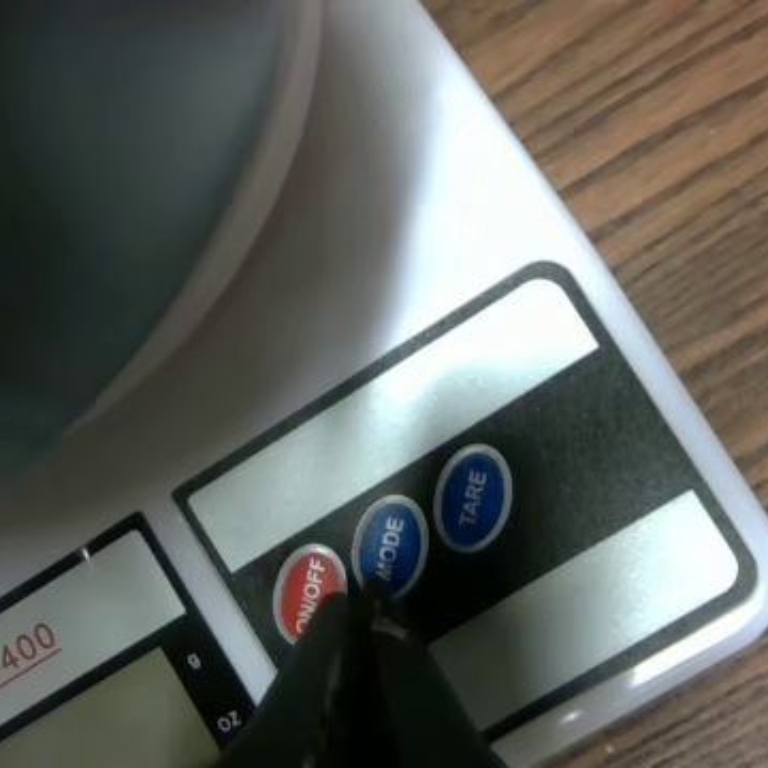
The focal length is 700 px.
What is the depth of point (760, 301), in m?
0.115
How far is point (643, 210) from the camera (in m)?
0.121
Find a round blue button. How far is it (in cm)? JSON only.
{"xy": [470, 489], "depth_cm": 10.2}
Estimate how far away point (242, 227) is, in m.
0.104
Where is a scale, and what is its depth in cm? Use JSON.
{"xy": [419, 344], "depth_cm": 10.4}
